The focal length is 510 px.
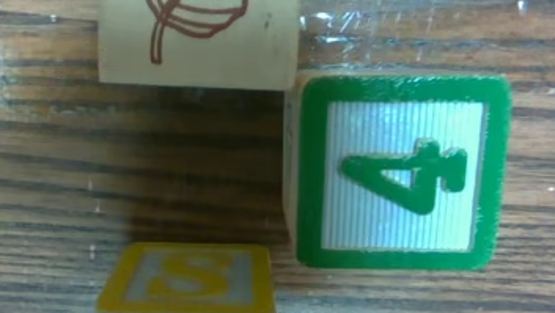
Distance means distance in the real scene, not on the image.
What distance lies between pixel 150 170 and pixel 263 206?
0.025 metres

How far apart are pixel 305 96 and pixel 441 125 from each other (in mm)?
20

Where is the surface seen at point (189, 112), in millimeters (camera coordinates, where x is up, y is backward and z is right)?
(9, -105, -18)

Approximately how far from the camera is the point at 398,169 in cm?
7.8

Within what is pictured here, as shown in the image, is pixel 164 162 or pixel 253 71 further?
pixel 164 162

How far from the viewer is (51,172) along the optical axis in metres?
0.105

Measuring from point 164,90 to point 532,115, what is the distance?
74 millimetres

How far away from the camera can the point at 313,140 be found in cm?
7.7

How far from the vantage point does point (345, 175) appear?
78mm

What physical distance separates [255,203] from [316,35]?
0.120ft

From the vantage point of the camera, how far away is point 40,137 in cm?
10.3

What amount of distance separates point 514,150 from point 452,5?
1.26 inches

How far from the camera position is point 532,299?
0.383 ft

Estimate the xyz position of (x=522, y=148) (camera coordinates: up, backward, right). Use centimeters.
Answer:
(0.2, -11.1, 4.9)

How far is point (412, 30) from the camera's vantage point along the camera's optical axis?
10.5 cm

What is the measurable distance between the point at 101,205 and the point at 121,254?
0.012 meters

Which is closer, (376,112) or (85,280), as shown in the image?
(376,112)

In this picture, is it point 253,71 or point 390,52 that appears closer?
point 253,71

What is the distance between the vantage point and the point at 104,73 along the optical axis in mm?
73

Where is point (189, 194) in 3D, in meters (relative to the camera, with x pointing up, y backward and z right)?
(-0.008, -0.108, -0.019)

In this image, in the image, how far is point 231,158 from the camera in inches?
4.22
